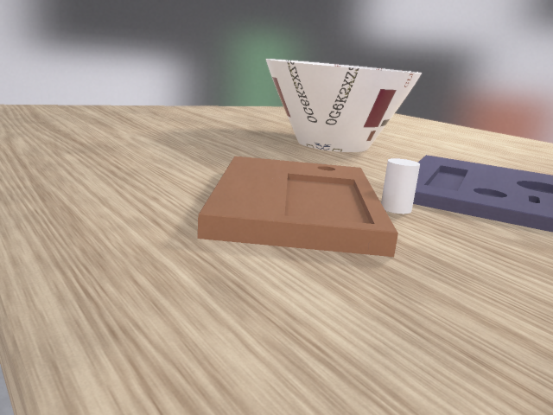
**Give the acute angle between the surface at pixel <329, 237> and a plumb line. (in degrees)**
roughly 0 deg

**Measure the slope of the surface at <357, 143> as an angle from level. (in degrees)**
roughly 61 deg

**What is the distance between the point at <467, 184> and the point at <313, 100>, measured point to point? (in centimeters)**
roughly 15.7 centimeters

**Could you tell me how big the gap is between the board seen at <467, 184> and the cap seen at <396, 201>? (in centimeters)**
roughly 1.0 centimeters

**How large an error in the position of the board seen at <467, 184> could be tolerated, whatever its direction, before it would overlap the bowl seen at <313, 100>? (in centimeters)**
roughly 5.1 centimeters

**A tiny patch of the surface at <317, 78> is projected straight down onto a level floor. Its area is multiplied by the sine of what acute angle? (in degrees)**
roughly 25 deg

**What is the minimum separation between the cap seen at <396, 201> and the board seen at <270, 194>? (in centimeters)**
roughly 0.7 centimeters

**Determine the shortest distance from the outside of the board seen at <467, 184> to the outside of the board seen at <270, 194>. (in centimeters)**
roughly 1.5 centimeters

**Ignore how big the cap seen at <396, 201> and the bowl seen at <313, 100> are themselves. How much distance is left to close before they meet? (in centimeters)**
roughly 13.4 centimeters

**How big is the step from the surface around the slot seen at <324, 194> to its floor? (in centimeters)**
roughly 0.4 centimeters

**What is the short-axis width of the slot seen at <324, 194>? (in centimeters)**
roughly 4.2 centimeters

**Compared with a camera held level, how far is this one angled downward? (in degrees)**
roughly 18 deg

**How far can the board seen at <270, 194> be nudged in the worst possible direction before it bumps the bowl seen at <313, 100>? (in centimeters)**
roughly 10.0 centimeters

